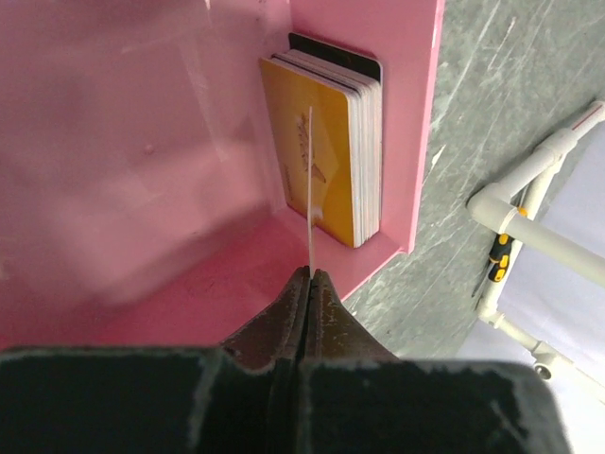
Question: What's the depth to point (586, 246)?
Answer: about 31.7 inches

Question: What's the depth to point (127, 142)?
Answer: about 6.2 inches

Question: What's the depth to point (158, 240)?
Answer: about 7.4 inches

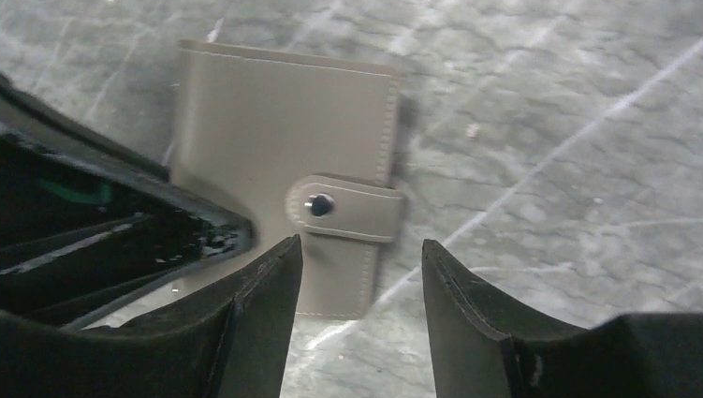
Question: What's the depth to point (213, 226)?
Answer: about 5.6 inches

Question: What's the depth to point (227, 295)?
Answer: about 3.7 inches

Question: What's the depth to point (225, 79)?
Answer: about 5.3 inches

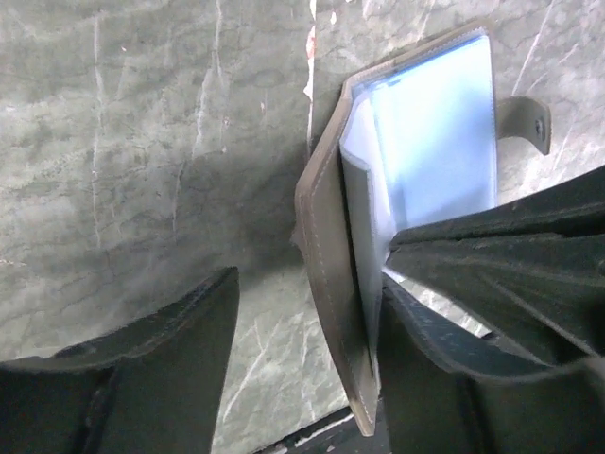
Question: What's the depth to point (416, 367)?
Answer: about 3.2 inches

Question: What's the depth to point (460, 230)?
Answer: about 6.0 inches

Question: What's the depth to point (38, 287)?
Answer: about 4.8 inches

